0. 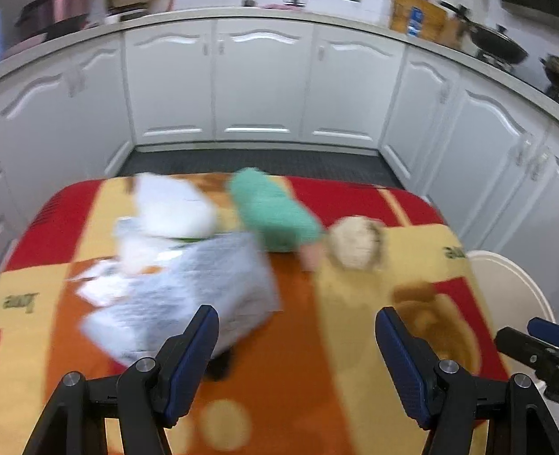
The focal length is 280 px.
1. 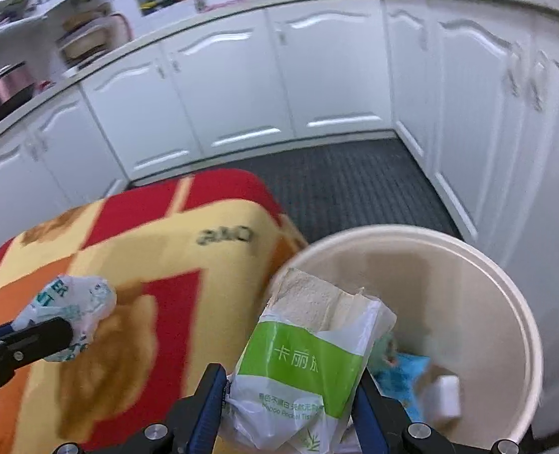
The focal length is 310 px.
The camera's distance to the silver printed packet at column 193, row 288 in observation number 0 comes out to 16.5 cm.
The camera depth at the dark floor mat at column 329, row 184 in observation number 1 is 122.0 cm.
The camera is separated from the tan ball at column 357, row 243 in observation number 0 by 23.9 cm.
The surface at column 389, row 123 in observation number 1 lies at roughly 137.6 cm from the camera.
